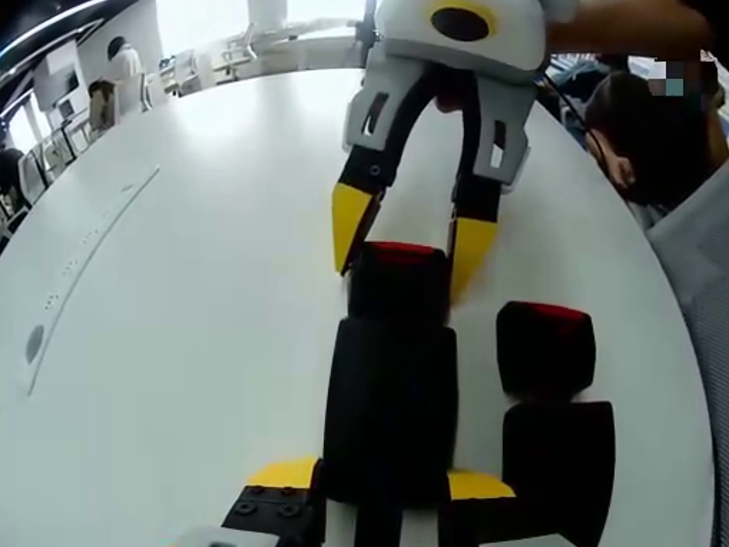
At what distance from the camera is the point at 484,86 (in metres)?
0.133

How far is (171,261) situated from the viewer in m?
0.195

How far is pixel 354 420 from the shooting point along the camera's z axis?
10.1cm

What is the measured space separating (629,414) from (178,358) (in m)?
0.276

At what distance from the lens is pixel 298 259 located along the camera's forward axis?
0.190 metres

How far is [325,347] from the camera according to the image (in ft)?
0.497

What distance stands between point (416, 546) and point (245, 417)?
10.0 centimetres

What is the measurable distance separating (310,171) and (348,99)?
0.216m

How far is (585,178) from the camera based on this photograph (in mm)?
286

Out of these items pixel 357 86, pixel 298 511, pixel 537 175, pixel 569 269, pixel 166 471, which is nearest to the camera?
pixel 298 511

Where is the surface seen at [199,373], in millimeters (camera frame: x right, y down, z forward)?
(-91, 51, 141)

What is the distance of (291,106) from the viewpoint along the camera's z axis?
1.263 feet

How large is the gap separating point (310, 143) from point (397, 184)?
116 millimetres

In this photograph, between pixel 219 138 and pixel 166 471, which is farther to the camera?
pixel 219 138

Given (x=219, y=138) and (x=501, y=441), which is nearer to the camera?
(x=501, y=441)

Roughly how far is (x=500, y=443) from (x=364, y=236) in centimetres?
13.2

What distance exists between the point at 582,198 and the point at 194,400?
0.373m

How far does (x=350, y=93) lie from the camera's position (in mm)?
416

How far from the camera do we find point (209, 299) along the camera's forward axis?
0.172 m

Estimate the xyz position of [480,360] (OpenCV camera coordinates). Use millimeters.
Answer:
(61, 44, 145)

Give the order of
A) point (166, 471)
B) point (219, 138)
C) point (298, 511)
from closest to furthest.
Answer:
point (298, 511)
point (166, 471)
point (219, 138)

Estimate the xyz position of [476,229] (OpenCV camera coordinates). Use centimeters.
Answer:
(5.8, -2.4, 15.0)
